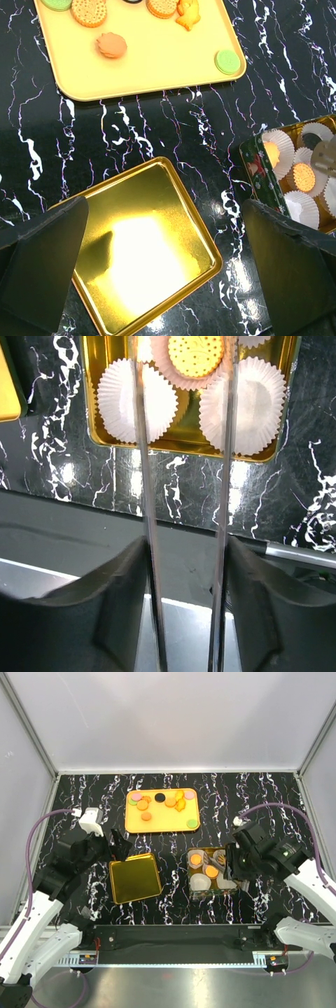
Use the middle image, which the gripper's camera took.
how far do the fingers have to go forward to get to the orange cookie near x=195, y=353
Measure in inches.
It's 6.5 in.
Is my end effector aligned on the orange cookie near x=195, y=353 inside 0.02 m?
no
